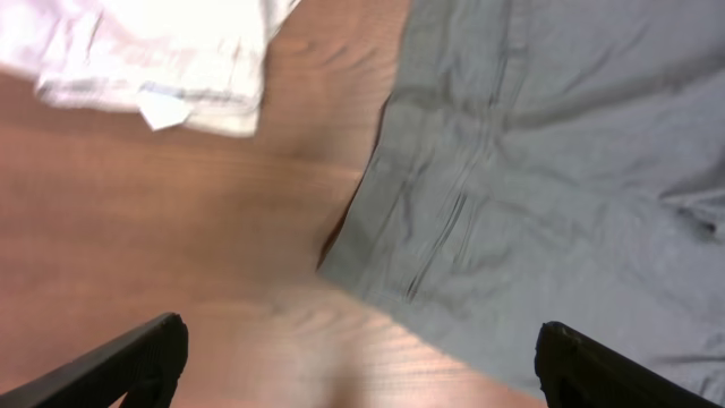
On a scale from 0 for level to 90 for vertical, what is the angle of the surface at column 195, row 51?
19 degrees.

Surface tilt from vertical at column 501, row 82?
90 degrees.

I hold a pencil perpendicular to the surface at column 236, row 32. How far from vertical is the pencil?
12 degrees.

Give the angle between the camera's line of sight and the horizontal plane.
83 degrees.

